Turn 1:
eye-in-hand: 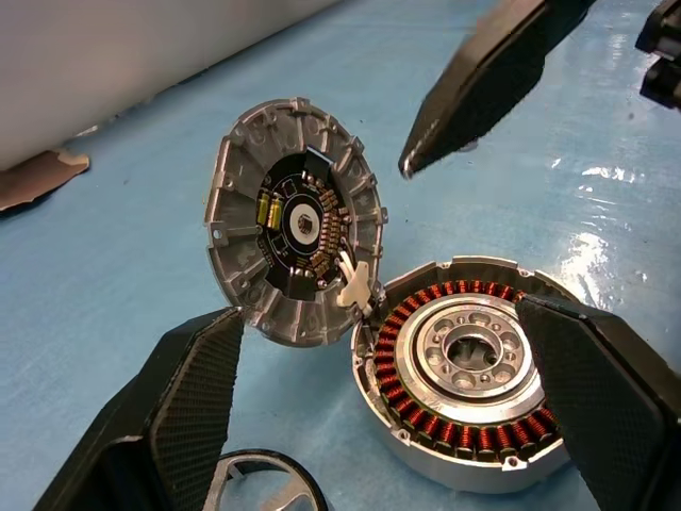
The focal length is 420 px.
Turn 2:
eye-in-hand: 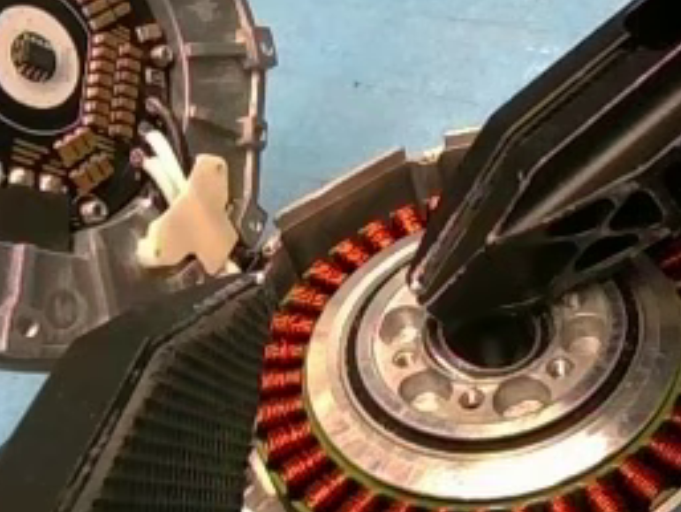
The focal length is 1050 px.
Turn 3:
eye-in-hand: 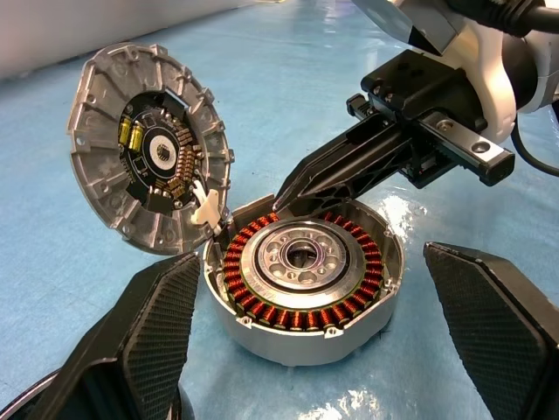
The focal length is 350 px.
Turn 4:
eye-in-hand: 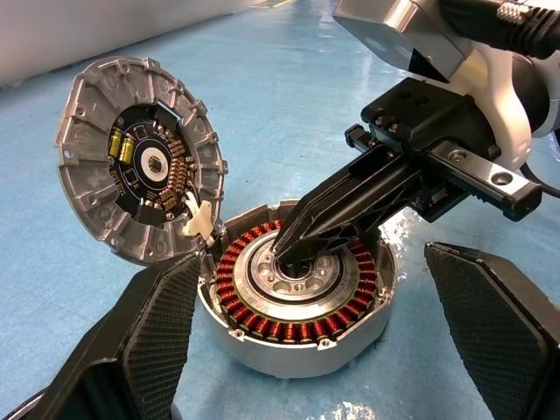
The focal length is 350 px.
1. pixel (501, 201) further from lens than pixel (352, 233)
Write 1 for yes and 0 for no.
0
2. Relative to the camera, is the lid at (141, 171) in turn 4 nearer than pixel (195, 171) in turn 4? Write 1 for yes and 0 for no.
1
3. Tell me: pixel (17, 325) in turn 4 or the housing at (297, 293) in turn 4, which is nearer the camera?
the housing at (297, 293) in turn 4
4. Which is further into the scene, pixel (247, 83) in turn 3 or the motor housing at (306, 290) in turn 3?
pixel (247, 83) in turn 3
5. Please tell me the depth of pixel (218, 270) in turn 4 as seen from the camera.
6.7 in
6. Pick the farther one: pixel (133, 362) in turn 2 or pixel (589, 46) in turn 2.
pixel (589, 46) in turn 2
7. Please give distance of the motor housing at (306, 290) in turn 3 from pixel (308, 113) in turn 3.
10.1 in
